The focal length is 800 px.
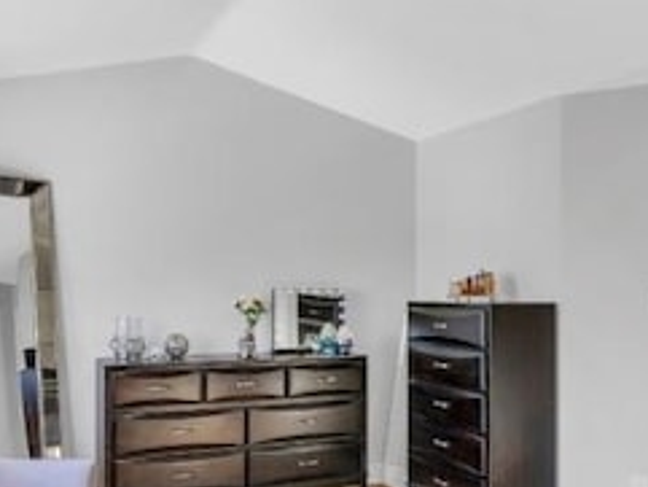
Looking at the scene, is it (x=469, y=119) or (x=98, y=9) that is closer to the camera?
(x=98, y=9)

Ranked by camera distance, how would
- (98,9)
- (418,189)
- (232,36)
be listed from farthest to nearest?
(418,189)
(232,36)
(98,9)

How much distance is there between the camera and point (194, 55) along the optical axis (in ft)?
15.9

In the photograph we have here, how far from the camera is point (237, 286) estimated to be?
4.86 metres

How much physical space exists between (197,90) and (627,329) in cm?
282

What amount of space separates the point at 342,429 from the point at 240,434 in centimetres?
63

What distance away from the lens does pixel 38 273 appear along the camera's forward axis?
4431 millimetres

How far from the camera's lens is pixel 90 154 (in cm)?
465

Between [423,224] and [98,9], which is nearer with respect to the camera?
[98,9]

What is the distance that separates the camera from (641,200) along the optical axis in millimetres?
3753

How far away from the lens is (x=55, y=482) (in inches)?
125

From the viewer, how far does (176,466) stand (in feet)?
13.7

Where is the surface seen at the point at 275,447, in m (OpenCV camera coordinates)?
(-0.26, 1.15, 4.44)

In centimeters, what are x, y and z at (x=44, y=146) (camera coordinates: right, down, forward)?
(-156, -53, 458)

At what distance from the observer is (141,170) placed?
4725 mm

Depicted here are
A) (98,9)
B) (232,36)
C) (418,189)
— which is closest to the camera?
(98,9)

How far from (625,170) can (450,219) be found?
1309 millimetres

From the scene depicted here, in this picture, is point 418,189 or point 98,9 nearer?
point 98,9

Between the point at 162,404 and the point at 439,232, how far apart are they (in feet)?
6.56

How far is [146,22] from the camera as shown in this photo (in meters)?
4.07

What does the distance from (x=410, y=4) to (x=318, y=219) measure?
70.9 inches

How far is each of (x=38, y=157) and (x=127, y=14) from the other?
113 centimetres

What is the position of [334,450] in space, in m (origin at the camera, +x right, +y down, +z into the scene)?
(0.07, 1.21, 4.59)
